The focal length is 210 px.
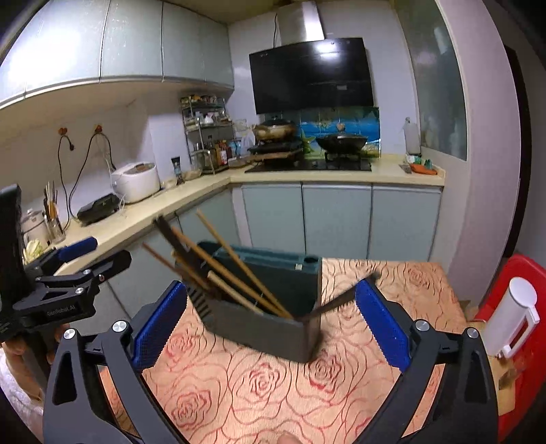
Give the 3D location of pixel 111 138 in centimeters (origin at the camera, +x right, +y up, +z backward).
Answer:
(-105.8, 56.5, -100.7)

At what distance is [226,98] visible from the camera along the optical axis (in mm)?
1522

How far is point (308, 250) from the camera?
1.23m

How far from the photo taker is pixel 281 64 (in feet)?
3.81

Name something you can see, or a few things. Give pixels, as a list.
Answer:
- white container (512, 314)
- red stool (533, 358)

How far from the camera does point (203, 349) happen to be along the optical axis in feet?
1.03

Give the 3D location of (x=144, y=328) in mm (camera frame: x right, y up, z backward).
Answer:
(-51, -42, -66)

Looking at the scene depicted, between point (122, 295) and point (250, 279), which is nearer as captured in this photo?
point (250, 279)

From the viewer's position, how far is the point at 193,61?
3.356 feet

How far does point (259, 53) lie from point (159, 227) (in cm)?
158.1

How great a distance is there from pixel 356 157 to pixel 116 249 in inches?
54.02

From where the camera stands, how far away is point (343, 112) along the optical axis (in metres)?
1.28

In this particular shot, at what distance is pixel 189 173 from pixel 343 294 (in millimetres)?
1328

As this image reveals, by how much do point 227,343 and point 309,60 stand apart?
1.55 meters

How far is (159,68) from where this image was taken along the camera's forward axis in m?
0.81

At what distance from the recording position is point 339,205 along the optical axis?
103.2cm

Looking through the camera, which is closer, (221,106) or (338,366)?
(338,366)

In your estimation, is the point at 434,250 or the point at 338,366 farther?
the point at 434,250
